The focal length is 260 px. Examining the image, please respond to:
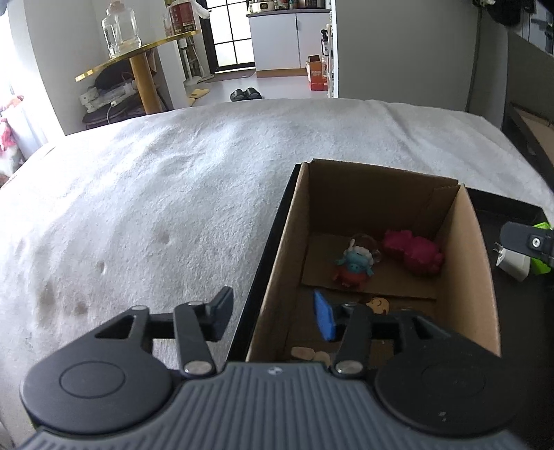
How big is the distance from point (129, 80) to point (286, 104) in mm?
1177

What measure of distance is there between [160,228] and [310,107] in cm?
44.2

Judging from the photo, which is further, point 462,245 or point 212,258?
point 212,258

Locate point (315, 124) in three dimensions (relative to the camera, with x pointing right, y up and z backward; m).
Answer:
(0.087, 0.215, -0.488)

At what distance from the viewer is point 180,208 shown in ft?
1.084

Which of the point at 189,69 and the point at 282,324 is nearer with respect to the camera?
the point at 282,324

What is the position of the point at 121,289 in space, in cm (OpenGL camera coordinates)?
(-17.2, -6.8, -25.1)

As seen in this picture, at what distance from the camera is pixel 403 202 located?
0.683ft

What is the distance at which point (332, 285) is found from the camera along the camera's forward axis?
0.723 ft

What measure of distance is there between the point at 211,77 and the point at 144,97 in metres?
2.137

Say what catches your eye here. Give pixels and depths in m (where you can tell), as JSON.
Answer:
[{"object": "white bedspread", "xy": [155, 215], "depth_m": 0.327}, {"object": "blue-and-red figurine", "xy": [354, 268], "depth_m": 0.209}, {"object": "pink toy", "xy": [413, 250], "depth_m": 0.201}, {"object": "small yellow-faced toy", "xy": [378, 305]}, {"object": "glass jar", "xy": [121, 33]}, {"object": "open cardboard box", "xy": [464, 277], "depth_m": 0.151}]

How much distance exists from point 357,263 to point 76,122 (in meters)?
1.651

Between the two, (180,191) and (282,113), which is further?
(282,113)

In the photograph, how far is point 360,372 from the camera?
2.23 inches

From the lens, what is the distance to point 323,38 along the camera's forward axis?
1315 millimetres

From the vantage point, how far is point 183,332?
7.6 cm

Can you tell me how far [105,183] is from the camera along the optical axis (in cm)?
42.5

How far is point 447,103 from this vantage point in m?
1.164
